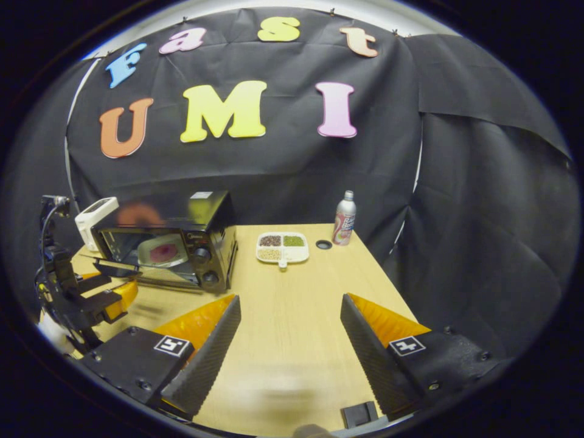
Find the table. Give the pixel, then the depth in cm.
(293,316), 36 centimetres
Camera distance of the small dark cap? (Unit: cm)
Roughly 64 centimetres.
Length of the straight line joining the slim bottle at (344,218) and the point at (191,266)? (Unit: cm)
Close to 45 centimetres.
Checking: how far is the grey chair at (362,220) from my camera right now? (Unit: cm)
I can't answer that: there isn't a grey chair in the photo.
checking depth order, the point at (218,187) or the point at (387,260) nearer the camera?
Closer: the point at (218,187)
Identify whichever of the point at (392,294) and the point at (194,107) lies farther from the camera.
The point at (194,107).
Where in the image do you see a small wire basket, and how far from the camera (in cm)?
I don't see the small wire basket anywhere in the frame.
